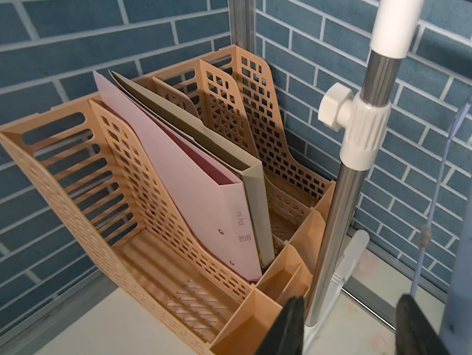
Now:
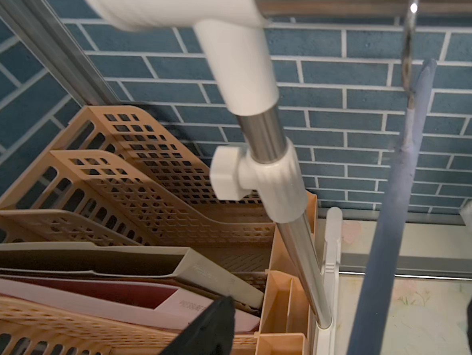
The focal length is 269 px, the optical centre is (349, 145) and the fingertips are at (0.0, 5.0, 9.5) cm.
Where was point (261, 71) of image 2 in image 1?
[409, 28]
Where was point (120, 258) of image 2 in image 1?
[210, 143]
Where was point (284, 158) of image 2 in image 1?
[383, 108]
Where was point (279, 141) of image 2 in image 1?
[385, 93]
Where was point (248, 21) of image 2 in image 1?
out of view
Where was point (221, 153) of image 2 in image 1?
[336, 87]
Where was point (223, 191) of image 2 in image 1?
[324, 113]
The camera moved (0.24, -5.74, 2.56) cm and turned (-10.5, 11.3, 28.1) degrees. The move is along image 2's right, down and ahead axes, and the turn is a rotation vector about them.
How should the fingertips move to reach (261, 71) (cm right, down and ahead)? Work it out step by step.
Same point in image 1: (409, 28)
Lens distortion: small
Without the rotation = (409, 28) rotated by (10.5, -11.3, -28.1) degrees = (279, -38)
Disparity in y = -38 - 71 = -109 px
Pixels from centre = -38 - 145 = -183 px
Depth = (focal length * move down - pixels from centre * move ahead) / disparity = (269 * (-5.74) - (-183) * 2.56) / (-109) = (-1544.06 - (-468.48)) / (-109) = -1075.58 / (-109) = 9.9 cm
Right of the camera = (x - centre x) * depth / focal length = (261 - 349) * 9.9 / 269 = -3.2 cm
Down from the camera = (y - centre y) * depth / focal length = (71 - 145) * 9.9 / 269 = -2.7 cm
From the fingertips = (right, down, depth) - fingertips = (-3.2, -2.7, 9.9) - (0.0, 5.0, 9.5) = (-3.2, -7.7, 0.4) cm
Between the fingers? no
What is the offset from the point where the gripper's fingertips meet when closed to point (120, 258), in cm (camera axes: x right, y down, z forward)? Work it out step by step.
Same point in image 1: (210, 143)
Lens distortion: small, but non-square pixels can throw off triangulation
Depth by eye ≈ 23.8 cm
Right of the camera ≈ -20.3 cm
Down from the camera ≈ 9.2 cm
From the fingertips = (right, down, depth) - fingertips = (-20.3, 9.2, 23.8) - (0.0, 5.0, 9.5) = (-20.3, 4.2, 14.3) cm
Between the fingers? no
